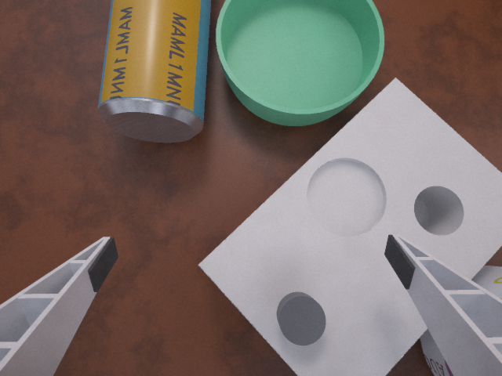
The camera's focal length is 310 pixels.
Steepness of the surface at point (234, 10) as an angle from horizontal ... 85°
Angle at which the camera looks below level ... 80°
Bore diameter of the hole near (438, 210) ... 2.4 cm
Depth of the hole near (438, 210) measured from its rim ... 2.9 cm
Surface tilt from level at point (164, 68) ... 26°
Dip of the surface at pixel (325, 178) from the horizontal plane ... 0°
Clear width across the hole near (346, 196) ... 3.8 cm
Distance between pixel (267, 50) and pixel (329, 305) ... 15.1 cm
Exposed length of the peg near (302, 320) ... 1.2 cm
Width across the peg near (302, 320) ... 1.9 cm
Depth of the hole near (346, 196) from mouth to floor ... 0.4 cm
